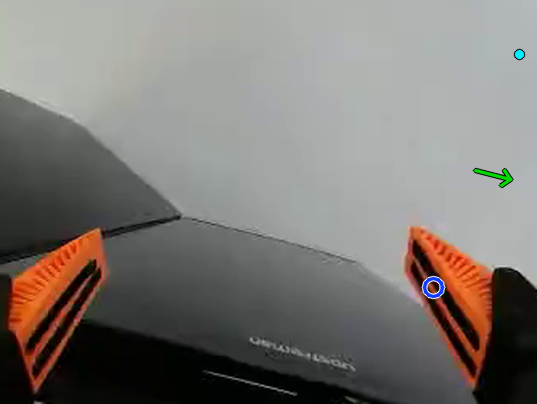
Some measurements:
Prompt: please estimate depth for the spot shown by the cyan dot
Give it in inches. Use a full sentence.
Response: Seen from the camera, the spot shown by the cyan dot lies at a depth of 40.2 inches.

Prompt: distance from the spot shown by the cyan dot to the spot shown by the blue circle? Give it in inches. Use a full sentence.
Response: A straight line from the spot shown by the cyan dot to the spot shown by the blue circle would be 45.1 inches long.

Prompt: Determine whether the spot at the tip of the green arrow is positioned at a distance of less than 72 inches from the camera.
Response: yes

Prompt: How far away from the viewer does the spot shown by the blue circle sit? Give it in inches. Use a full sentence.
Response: From the viewpoint of this photo, the spot shown by the blue circle is 6.5 inches away.

